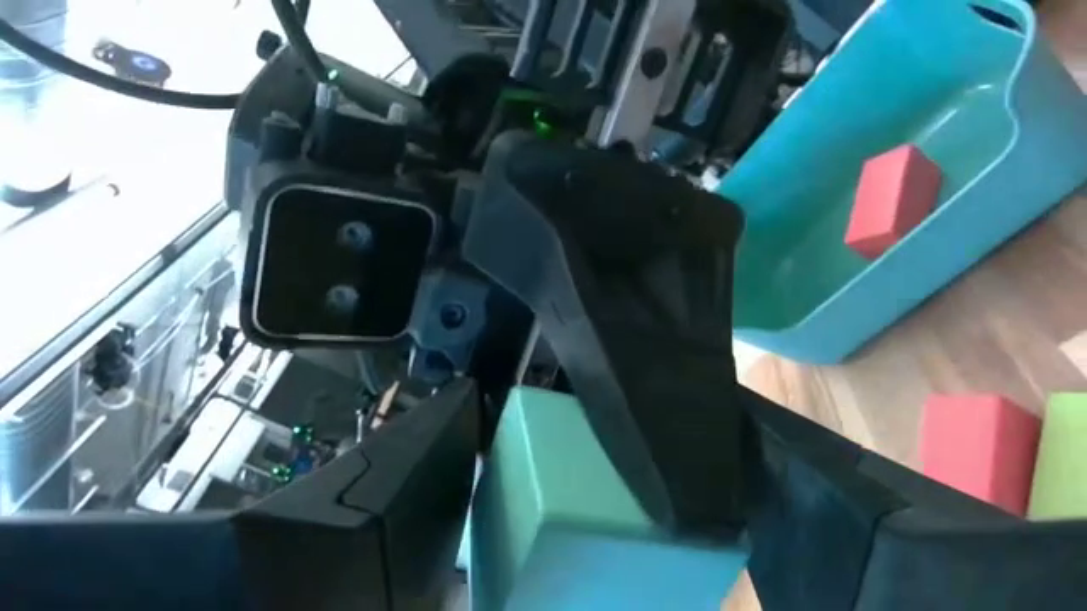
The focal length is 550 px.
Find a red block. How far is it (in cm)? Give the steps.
Location: (901, 175)
Endpoints: (845, 240), (926, 159)
Span in the image = sqrt((926 - 845)^2 + (240 - 159)^2) = 115 px
True span: about 6.2 cm
Depth = focal length * true span / span in the image = 550 * 6.2 / 115 = 29.7 cm
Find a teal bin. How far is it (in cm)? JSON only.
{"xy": [945, 78], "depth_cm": 32.1}
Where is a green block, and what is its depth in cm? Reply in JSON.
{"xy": [1058, 491], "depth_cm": 18.9}
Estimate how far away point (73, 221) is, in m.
2.695
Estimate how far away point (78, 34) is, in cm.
245.4
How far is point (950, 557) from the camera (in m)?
0.051
